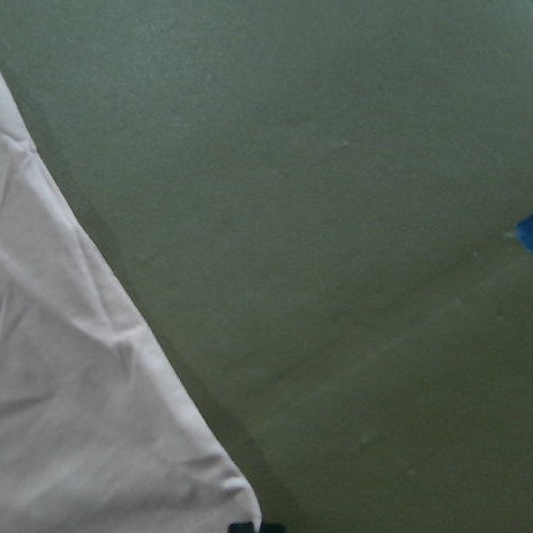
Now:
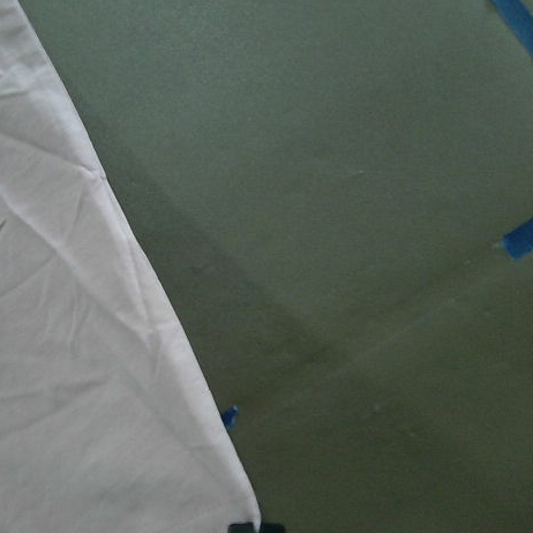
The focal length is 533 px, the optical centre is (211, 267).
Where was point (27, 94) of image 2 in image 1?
out of view
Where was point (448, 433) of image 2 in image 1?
[454, 468]
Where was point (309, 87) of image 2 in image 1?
[283, 42]
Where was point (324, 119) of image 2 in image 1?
[301, 80]
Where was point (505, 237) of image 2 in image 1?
[519, 225]
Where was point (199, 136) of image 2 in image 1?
[146, 98]
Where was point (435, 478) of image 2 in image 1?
[439, 526]
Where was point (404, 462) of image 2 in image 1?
[400, 506]
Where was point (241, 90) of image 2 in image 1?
[200, 44]
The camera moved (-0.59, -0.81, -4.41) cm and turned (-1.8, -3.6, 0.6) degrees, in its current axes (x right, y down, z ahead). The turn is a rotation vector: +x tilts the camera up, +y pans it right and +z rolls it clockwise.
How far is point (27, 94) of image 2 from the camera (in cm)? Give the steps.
Same point in image 1: out of view, so can't triangulate
Depth by eye ~ 23.5 cm
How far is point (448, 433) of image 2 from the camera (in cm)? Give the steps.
Same point in image 1: (454, 468)
Lens distortion: small
Corrected for the turn = (454, 468) rotated by (1.8, 3.6, -0.6) degrees = (495, 452)
Disparity in x = 495 - 448 = 47 px
Pixels from centre = 495 - 211 = 284 px
Depth = (focal length * move right - pixels from centre * move ahead) / disparity = (533 * (-0.59) - 284 * (-4.41)) / 47 = (-314.47 - (-1252.44)) / 47 = 937.97 / 47 = 20.0 cm
